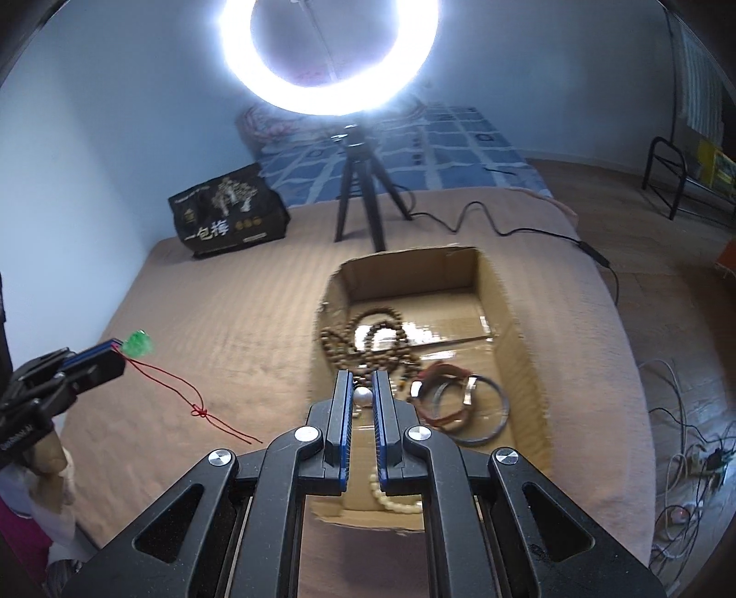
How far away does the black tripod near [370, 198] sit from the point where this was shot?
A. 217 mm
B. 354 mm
B
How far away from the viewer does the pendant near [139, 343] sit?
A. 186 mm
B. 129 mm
B
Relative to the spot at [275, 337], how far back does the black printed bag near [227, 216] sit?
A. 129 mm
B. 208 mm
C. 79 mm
A
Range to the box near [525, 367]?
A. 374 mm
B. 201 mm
B
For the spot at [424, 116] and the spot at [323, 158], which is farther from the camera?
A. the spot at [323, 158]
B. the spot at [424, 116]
B
